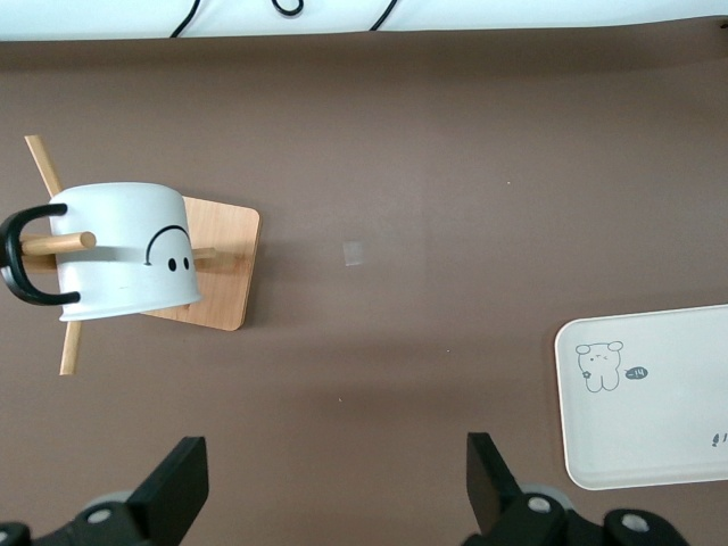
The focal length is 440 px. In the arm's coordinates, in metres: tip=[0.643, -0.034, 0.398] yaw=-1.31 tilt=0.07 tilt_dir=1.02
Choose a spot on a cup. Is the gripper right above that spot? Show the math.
Cup: at (138, 270)
Spot straight below the gripper: (375, 314)
Offset right in the image ≈ -0.148 m
Offset up in the image ≈ 0.065 m
Image right, in the arm's axes = (cos(yaw), sin(yaw)) = (cos(-1.31), sin(-1.31)) = (0.258, -0.966)
Image up, in the arm's axes = (-sin(yaw), cos(yaw)) = (0.966, 0.258)
Move = offset right × image right + offset up × image up = -0.148 × (0.258, -0.966) + 0.065 × (0.966, 0.258) = (0.025, 0.160) m
Target = tip + move = (0.643, -0.034) + (0.025, 0.160) = (0.668, 0.126) m
Distance to move = √(0.025² + 0.160²) = 0.162 m
Lined up (within 0.02 m)? 0.162 ≥ 0.02, so no
